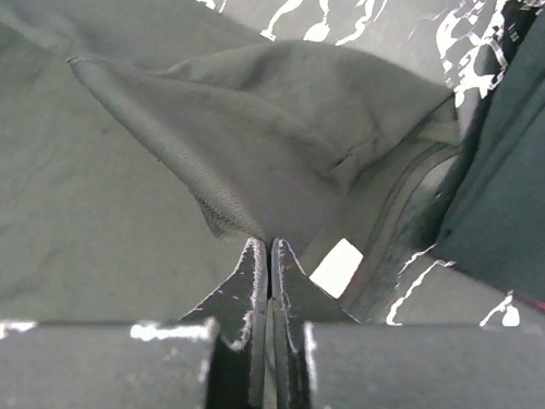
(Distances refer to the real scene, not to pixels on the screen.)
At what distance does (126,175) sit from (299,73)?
13.0 cm

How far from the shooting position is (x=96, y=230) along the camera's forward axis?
281 millimetres

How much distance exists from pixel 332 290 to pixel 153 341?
24.9cm

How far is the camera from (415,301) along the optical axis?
10.75 inches

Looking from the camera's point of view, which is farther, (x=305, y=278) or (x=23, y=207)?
(x=23, y=207)

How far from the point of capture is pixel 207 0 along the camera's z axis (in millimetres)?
285

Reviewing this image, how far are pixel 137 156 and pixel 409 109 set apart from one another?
0.586 ft

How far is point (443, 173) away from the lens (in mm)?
276

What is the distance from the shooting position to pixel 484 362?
0.107 feet

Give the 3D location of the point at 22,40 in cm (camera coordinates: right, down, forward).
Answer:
(-17.1, -11.2, 28.7)

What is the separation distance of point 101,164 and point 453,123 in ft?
0.764

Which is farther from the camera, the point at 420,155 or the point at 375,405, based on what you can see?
the point at 420,155

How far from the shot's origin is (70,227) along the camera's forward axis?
28.1 cm

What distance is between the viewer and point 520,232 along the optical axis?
0.751 ft

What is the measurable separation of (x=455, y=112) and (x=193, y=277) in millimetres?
201

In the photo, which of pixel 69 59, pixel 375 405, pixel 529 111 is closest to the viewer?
pixel 375 405

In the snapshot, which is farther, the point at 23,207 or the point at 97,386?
the point at 23,207

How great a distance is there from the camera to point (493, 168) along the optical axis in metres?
0.238

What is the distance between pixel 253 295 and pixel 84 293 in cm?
22.2

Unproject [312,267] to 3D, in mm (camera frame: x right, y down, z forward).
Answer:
(25, 40, 274)

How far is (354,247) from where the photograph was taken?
275mm

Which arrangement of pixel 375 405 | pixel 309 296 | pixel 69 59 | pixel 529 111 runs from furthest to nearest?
pixel 69 59 > pixel 529 111 > pixel 309 296 > pixel 375 405

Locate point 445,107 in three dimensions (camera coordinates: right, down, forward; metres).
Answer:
(0.113, -0.063, 0.276)
